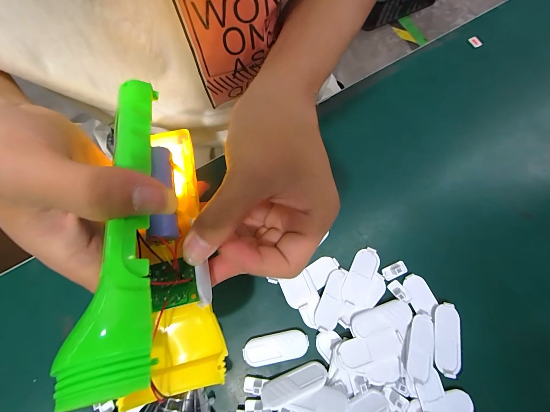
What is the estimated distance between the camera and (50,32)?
17.2 centimetres

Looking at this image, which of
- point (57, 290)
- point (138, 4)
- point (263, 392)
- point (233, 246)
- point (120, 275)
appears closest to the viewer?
point (120, 275)

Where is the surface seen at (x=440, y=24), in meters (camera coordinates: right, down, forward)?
(0.762, -0.837, 1.215)

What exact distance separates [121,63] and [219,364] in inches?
8.62

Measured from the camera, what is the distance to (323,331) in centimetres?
20.1

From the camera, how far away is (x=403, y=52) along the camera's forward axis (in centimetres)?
119.7

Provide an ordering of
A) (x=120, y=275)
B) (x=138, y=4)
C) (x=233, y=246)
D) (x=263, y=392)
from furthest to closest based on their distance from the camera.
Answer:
(x=263, y=392), (x=138, y=4), (x=233, y=246), (x=120, y=275)

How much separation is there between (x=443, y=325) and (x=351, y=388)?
0.286 ft

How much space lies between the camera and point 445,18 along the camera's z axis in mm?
1219

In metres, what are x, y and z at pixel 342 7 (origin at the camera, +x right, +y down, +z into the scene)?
(0.052, -0.153, 0.203)

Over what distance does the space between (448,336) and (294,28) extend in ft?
0.837

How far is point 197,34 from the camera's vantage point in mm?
187

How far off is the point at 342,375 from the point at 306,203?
0.138m

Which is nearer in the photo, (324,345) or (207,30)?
(207,30)

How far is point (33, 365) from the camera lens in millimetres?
202

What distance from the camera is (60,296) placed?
0.684 ft

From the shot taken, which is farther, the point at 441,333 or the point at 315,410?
the point at 441,333

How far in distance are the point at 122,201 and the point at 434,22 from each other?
1613mm

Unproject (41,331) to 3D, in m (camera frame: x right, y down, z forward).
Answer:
(-0.182, 0.098, 0.205)

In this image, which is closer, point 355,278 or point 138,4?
point 138,4

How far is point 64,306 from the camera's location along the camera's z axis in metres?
0.207

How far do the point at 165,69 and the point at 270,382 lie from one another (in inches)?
10.05

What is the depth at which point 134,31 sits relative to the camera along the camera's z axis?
0.596 feet
